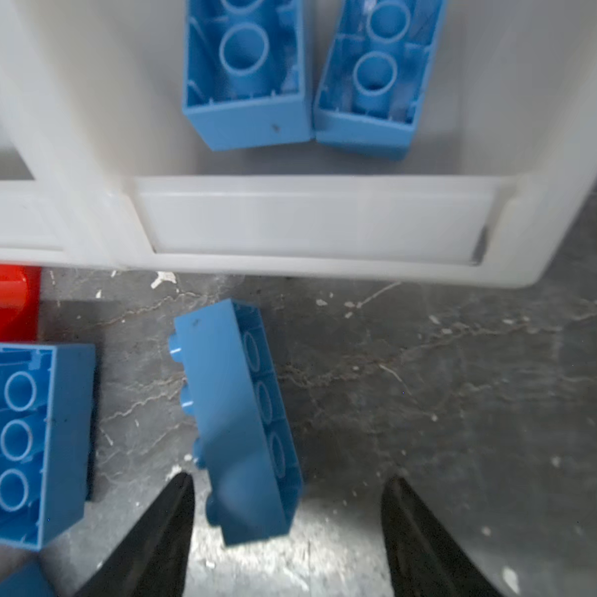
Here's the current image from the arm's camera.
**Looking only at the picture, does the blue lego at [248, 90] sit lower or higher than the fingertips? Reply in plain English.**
In the picture, the blue lego at [248, 90] appears higher than the fingertips.

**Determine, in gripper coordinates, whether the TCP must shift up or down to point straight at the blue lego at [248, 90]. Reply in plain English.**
For pointing at the blue lego at [248, 90], the required vertical shift in the gripper frame is up.

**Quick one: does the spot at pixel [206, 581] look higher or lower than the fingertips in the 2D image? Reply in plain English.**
In the 2D image, the spot at pixel [206, 581] appears lower than the fingertips.

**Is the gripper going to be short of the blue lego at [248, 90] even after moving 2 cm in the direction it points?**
yes

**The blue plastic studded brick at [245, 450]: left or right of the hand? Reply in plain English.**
In this image, the blue plastic studded brick at [245, 450] sits on the gripper's left.

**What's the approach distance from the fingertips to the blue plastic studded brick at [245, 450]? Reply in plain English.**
The gripper's remaining advance to be level with the blue plastic studded brick at [245, 450] is 0.5 cm.

